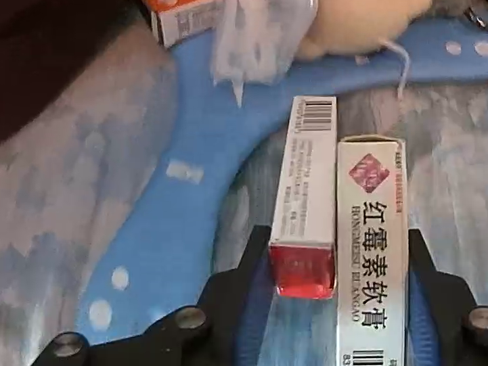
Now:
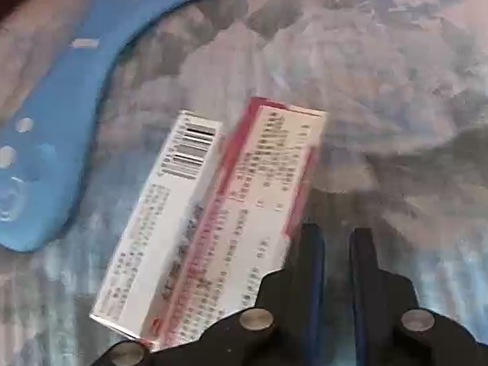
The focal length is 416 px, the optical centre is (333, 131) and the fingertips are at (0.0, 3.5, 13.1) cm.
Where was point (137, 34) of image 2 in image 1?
[246, 158]
